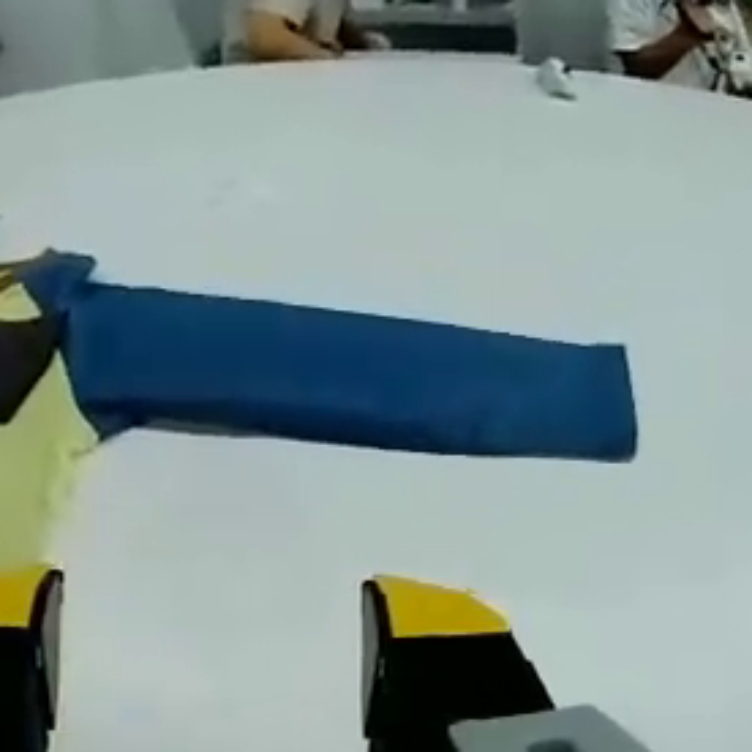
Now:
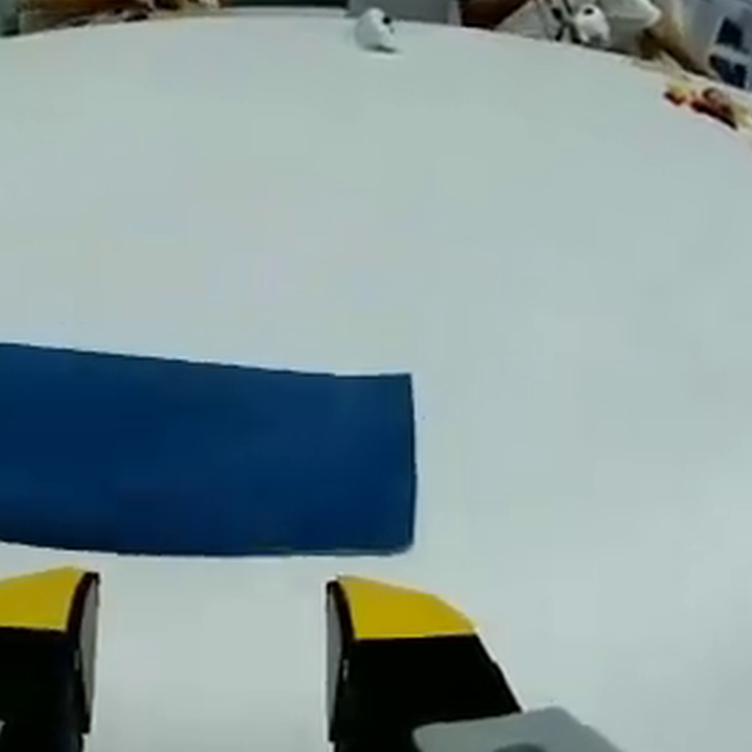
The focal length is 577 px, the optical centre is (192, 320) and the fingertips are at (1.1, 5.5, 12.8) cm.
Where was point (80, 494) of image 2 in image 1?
[382, 424]
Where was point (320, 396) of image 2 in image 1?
[556, 358]
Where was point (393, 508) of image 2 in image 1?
[620, 442]
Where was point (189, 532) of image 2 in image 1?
[476, 449]
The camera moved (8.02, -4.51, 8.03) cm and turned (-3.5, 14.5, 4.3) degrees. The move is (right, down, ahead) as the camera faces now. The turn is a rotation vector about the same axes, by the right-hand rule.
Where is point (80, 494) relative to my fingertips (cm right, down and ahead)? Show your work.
Same point in image 1: (382, 424)
Lens distortion: too large to triangulate
Depth by eye ≈ 21.8 cm
Right of the camera ≈ -4.4 cm
Down from the camera ≈ 6.9 cm
From the fingertips = (right, down, depth) − fingertips = (-4.4, 6.9, 21.8) − (1.1, 5.5, 12.8) = (-5.5, 1.4, 9.0) cm
Is that point where the fingertips would close? no
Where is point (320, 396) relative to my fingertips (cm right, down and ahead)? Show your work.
Same point in image 1: (556, 358)
Lens distortion: large, but it has little effect on this depth
Corrected for the turn = (556, 358) rotated by (3.5, -14.5, -4.3) degrees = (377, 301)
Parallax in y = 301 − 396 = -95 px
Pixels from centre = 301 − 320 = -19 px
Depth = (focal length × move down − pixels from centre × move ahead) / parallax = (577 × (-4.51) − (-19) × 8.03) / (-95) = (-2602.27 − (-152.57)) / (-95) = -2449.7 / (-95) = 25.8 cm
Right of the camera = (x − centre x) × depth / focal length = (320 − 192) × 25.8 / 577 = 5.7 cm
Down from the camera = (y − centre y) × depth / focal length = (396 − 320) × 25.8 / 577 = 3.4 cm
From the fingertips = (right, down, depth) − fingertips = (5.7, 3.4, 25.8) − (1.1, 5.5, 12.8) = (4.6, -2.1, 13.0) cm
Is that point where the fingertips would close? no
